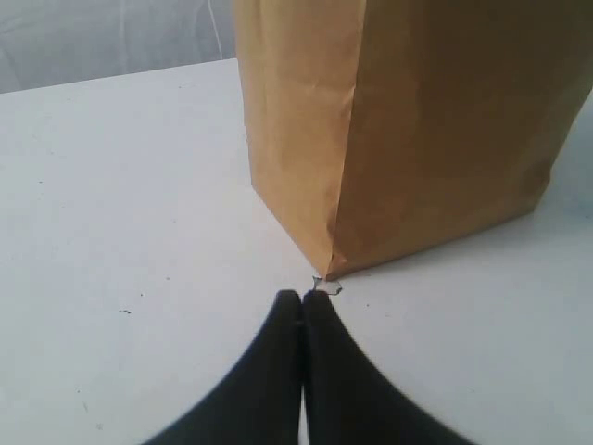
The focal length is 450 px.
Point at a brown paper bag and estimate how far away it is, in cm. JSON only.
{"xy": [409, 122], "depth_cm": 25.7}
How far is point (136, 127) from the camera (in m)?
0.537
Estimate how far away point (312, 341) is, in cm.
8.9
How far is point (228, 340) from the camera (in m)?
0.282
